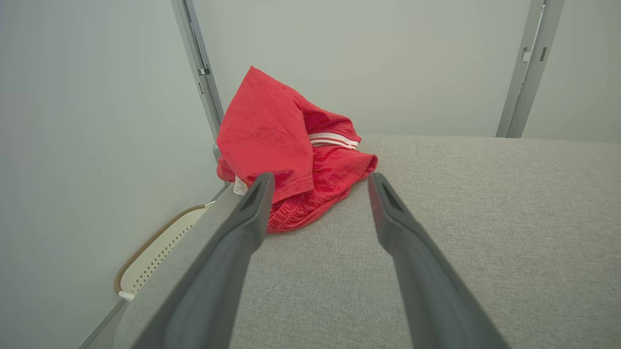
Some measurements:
- distance the garment located at (x=281, y=146) and the spot at pixel (x=60, y=264)
- 19.7 inches
- Give me the depth of the garment located at (x=281, y=146).
- 12.0 inches
- What's the range from the camera to the spot at pixel (x=457, y=72)?
- 26.2 inches
- What is the distance between the camera and the spot at pixel (x=543, y=61)?
- 23.6 inches
- Given 8.9 inches, is the spot at pixel (x=60, y=264) nearer the camera than that? Return a boolean.
- false
- distance from the spot at pixel (x=303, y=288) to the spot at pixel (x=284, y=163)?
- 5.5 inches
- So which is further, the spot at pixel (x=303, y=288) or the spot at pixel (x=288, y=169)?
- the spot at pixel (x=288, y=169)
